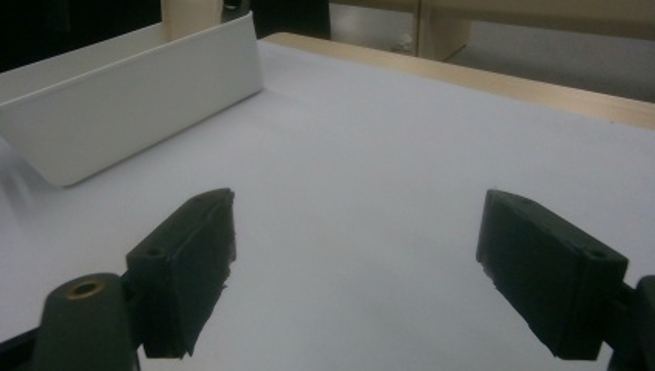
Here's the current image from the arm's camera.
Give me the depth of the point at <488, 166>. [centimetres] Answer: 28.5 centimetres
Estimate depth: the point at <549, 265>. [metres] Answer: 0.071 metres
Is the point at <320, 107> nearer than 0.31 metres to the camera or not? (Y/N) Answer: N
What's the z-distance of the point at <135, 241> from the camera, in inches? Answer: 10.4 inches
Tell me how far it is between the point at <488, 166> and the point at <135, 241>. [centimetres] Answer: 29.7 centimetres
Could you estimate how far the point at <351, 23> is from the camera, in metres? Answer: 2.636 metres
